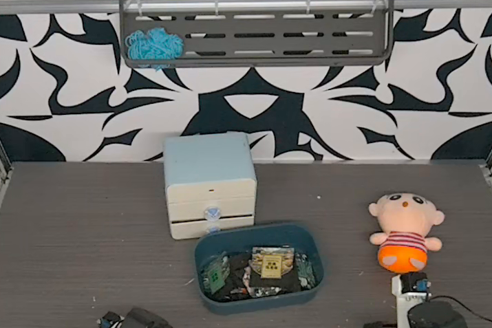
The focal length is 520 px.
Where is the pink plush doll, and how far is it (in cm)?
(404, 242), 101.1 cm
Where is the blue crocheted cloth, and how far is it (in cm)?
(156, 46), 92.5 cm
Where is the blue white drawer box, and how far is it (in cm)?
(212, 181), 98.4 cm
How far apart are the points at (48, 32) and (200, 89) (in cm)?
31.9
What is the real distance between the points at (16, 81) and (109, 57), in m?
0.218
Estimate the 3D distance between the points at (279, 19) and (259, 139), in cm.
31.8
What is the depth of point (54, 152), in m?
1.221
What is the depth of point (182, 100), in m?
1.131
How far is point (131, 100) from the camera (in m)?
1.134
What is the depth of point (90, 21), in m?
0.990
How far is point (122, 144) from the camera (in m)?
1.220
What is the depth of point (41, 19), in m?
0.987
